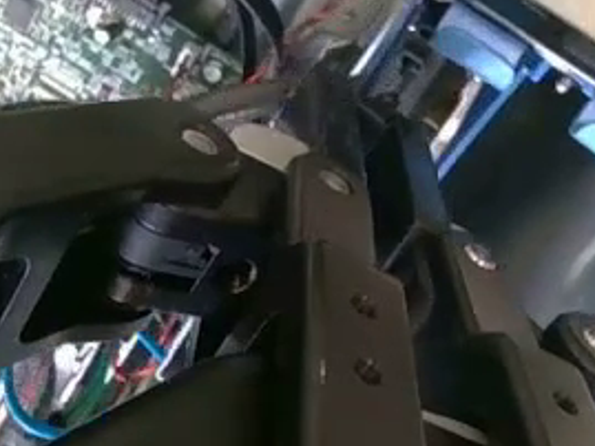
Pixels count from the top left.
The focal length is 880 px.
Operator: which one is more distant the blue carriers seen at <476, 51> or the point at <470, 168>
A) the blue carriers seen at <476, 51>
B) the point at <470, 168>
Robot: B
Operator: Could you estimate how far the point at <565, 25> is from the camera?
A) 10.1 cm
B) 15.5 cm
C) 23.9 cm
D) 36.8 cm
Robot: B
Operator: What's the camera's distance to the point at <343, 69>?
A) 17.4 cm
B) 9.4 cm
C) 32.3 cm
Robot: A
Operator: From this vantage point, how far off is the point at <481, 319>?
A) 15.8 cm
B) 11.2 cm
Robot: B
